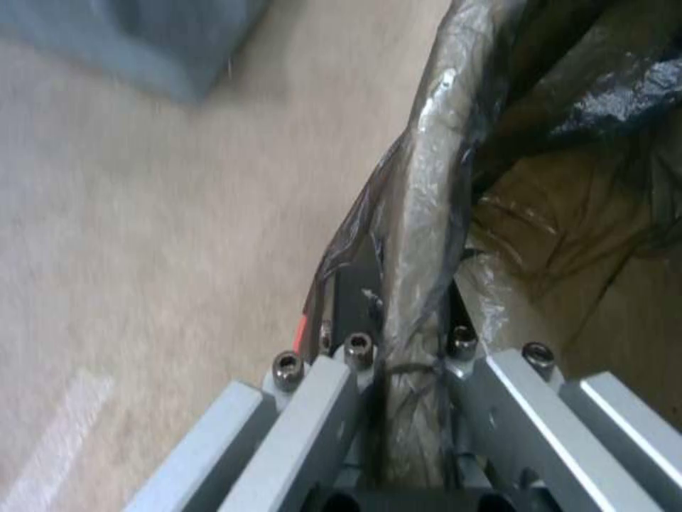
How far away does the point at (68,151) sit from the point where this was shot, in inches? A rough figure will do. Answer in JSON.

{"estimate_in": 20}

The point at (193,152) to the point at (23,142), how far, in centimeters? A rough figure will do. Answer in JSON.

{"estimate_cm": 26}

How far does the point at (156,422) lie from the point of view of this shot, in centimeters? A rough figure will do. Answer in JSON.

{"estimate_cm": 37}

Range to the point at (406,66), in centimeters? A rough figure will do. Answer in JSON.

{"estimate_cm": 60}

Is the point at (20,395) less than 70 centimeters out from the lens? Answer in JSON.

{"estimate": true}

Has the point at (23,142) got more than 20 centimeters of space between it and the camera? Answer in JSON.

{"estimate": true}

